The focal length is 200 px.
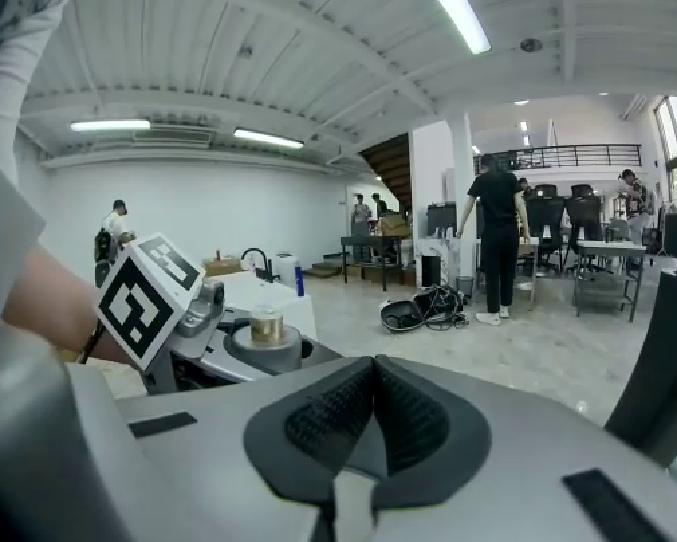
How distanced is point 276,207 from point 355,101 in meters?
3.054

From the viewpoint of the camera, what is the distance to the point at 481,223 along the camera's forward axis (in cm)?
246.1

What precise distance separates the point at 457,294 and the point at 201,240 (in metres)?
4.804

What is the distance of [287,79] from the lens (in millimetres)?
2074

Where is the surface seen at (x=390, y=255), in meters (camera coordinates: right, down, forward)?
(0.983, -0.287, 3.736)

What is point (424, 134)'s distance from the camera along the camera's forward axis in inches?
122.88

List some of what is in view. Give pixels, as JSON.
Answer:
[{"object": "bottle", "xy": [268, 329]}]

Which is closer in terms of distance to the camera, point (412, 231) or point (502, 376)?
point (502, 376)

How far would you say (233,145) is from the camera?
3972 mm

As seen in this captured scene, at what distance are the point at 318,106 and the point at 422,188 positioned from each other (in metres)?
2.304

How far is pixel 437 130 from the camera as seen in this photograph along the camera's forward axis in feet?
10.818

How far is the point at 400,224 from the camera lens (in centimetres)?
365.4

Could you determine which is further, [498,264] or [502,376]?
[498,264]

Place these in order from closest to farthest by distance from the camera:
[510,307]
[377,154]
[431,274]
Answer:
[510,307] < [431,274] < [377,154]

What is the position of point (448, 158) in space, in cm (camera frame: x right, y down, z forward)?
(235.2, -246.4, 363.5)

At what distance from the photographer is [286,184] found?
4.878 m

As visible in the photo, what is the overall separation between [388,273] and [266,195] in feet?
11.124

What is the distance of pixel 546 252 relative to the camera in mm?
1813
